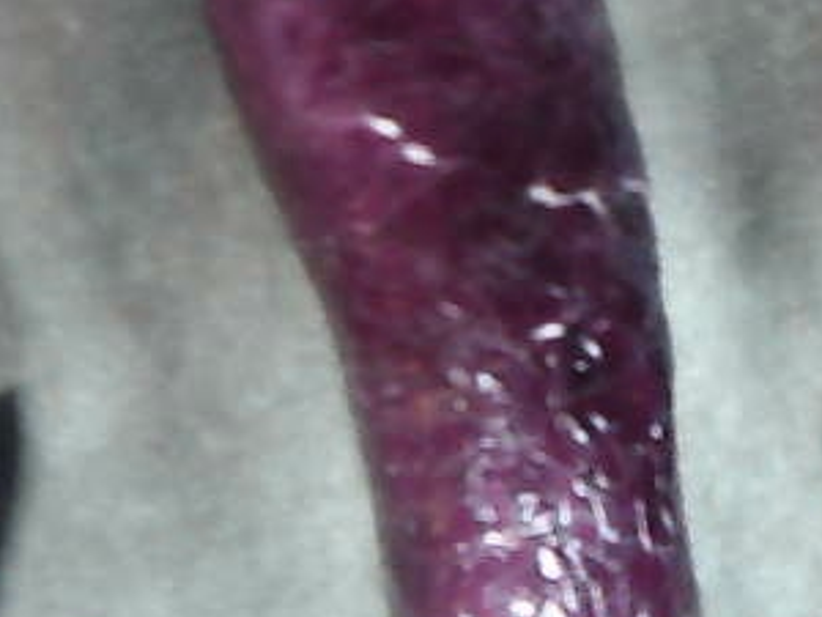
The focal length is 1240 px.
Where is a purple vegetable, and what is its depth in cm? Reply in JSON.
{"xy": [472, 253], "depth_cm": 11.6}
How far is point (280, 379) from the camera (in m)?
0.150
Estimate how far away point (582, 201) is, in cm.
12.0
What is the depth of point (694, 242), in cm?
15.8
